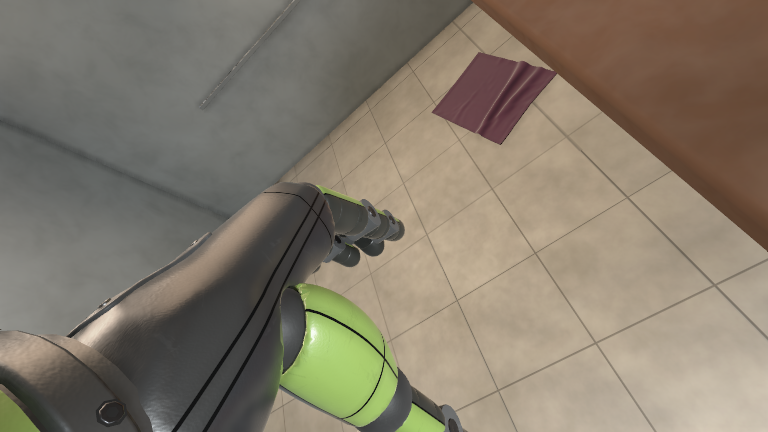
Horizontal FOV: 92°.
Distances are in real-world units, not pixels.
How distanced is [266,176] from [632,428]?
2.070 metres

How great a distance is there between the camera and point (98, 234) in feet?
5.577

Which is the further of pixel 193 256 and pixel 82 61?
pixel 82 61

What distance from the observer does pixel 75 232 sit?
1624 mm

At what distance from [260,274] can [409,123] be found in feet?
5.776

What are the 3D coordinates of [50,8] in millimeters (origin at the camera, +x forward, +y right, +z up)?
(1424, -1280, 796)

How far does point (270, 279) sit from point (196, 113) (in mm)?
2081

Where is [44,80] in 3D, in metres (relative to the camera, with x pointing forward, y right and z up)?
(1.593, -1.458, 0.582)

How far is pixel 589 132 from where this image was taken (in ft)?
3.991

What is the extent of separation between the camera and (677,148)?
30.0cm

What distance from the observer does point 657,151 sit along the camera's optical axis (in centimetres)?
33.0

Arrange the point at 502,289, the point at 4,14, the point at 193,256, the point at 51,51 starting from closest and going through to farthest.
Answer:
the point at 193,256
the point at 502,289
the point at 4,14
the point at 51,51

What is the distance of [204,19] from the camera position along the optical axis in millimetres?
1590

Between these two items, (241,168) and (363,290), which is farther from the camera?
(241,168)

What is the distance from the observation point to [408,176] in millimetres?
1646

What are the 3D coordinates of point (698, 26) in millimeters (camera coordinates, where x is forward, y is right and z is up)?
(326, 276, 166)

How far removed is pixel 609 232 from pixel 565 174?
0.790 ft

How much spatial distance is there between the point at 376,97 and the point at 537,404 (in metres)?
1.622

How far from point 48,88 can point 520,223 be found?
6.699ft

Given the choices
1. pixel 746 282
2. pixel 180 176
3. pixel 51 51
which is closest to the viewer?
pixel 746 282

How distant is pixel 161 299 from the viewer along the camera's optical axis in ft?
0.247

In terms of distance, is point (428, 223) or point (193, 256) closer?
point (193, 256)

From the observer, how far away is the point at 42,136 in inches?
69.21
